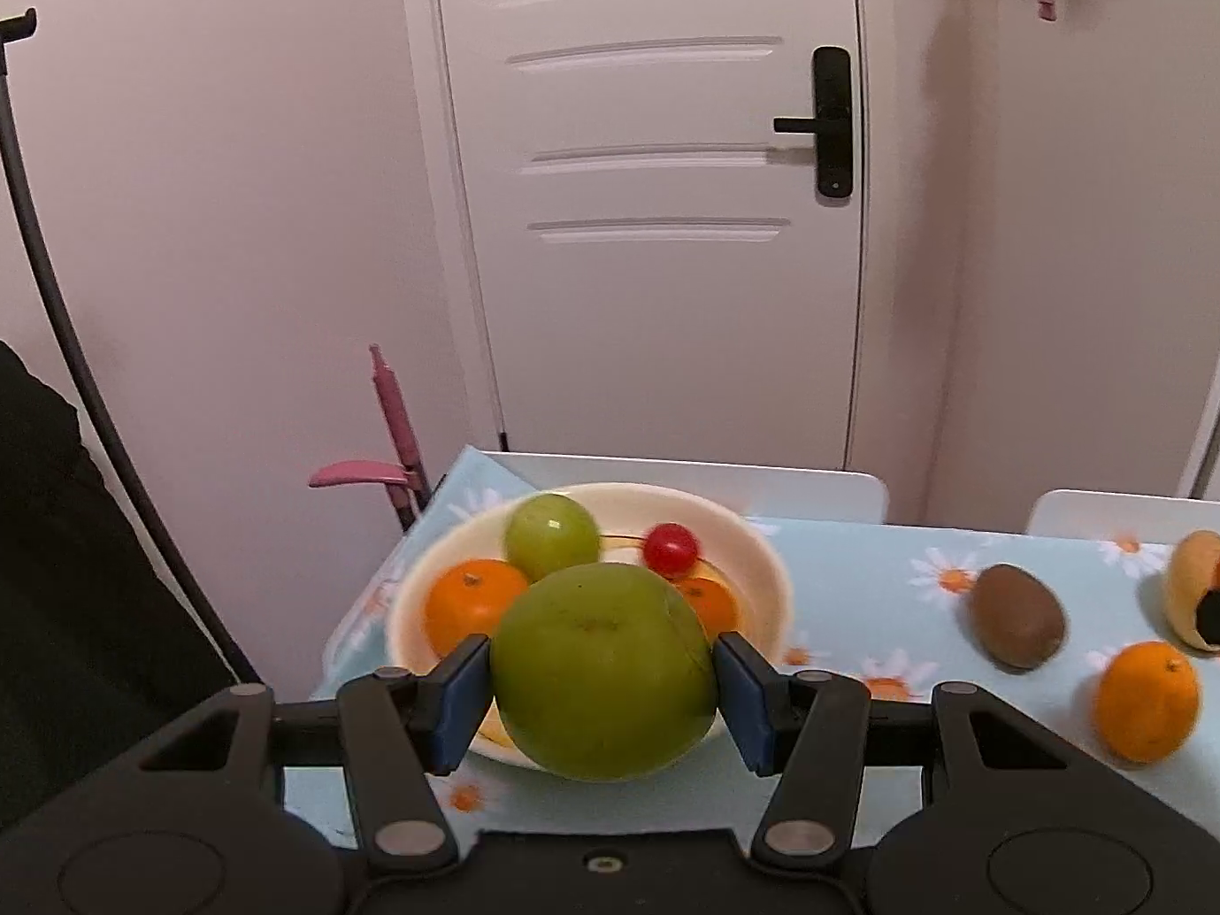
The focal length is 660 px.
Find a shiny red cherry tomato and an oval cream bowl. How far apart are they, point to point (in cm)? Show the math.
Shiny red cherry tomato: at (671, 549), depth ≈ 35.4 cm
Oval cream bowl: at (768, 573), depth ≈ 32.6 cm
Difference across the image ≈ 4.8 cm
Depth difference = 35.4 − 32.6 = 2.8 cm
Straight-line distance = √(difference across the image² + depth difference²) = √(4.8² + 2.8²) = 5.6 cm
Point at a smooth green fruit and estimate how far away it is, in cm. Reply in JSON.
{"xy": [551, 534], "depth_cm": 33.9}
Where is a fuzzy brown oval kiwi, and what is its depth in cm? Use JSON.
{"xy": [1017, 618], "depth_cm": 28.0}
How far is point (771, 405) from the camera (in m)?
1.298
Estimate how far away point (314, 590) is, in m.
0.958
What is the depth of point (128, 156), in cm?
51.4
